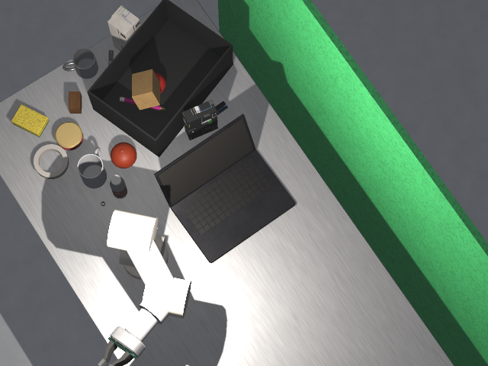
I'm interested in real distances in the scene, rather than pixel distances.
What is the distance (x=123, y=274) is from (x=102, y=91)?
570 millimetres

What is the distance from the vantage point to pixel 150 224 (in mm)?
3550

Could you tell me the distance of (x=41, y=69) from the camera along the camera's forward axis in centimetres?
506.0

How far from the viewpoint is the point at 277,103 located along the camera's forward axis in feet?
15.07

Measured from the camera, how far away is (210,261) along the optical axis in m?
3.98

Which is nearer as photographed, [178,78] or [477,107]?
[178,78]

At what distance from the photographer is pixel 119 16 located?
3.97 metres

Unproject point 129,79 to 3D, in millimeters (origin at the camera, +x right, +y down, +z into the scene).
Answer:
(-360, -324, 4144)

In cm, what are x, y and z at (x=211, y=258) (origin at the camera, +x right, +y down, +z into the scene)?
(-9.8, 22.6, 398.6)

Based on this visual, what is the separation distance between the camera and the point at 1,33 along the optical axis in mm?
5098

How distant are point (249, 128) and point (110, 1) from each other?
1278 millimetres

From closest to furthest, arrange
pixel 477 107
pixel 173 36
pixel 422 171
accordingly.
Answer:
pixel 422 171
pixel 173 36
pixel 477 107

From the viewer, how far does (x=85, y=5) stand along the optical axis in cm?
512.9

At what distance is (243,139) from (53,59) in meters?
1.34

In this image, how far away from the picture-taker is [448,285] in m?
3.92

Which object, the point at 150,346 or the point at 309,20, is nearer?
the point at 309,20

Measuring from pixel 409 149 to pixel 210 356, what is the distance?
3.027 feet
